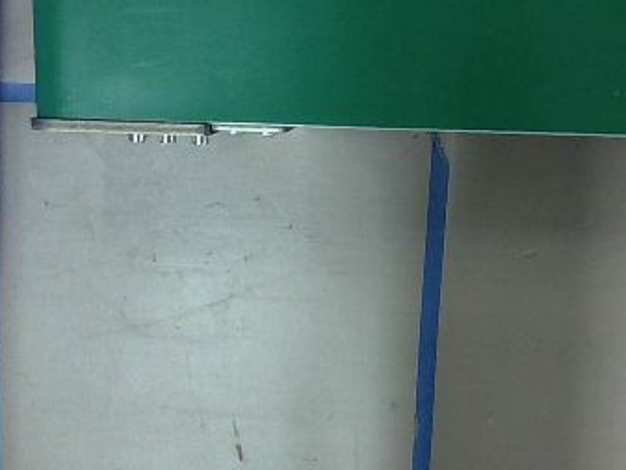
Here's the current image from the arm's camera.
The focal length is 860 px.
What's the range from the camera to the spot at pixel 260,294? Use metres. roughly 0.471 metres
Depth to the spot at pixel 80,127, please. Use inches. roughly 15.3 inches
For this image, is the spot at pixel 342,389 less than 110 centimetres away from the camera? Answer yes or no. yes
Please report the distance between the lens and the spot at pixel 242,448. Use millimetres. roughly 488 millimetres
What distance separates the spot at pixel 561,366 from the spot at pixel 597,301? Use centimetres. roughly 4.1 centimetres
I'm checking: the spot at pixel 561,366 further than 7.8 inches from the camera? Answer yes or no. yes
